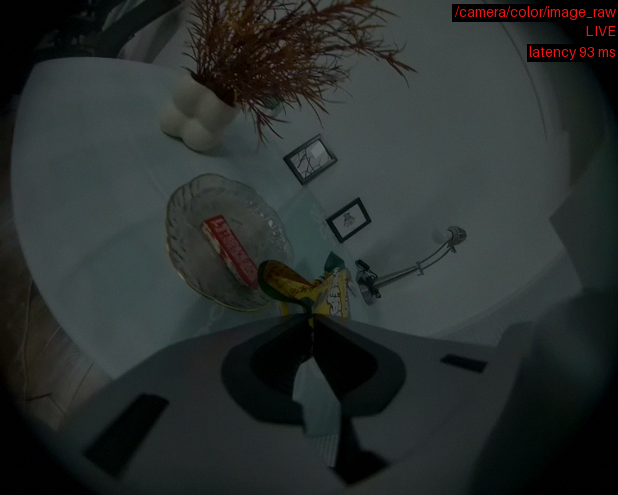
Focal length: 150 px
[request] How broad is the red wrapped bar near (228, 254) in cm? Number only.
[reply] 2.4
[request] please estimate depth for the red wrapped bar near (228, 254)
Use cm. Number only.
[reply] 13.5
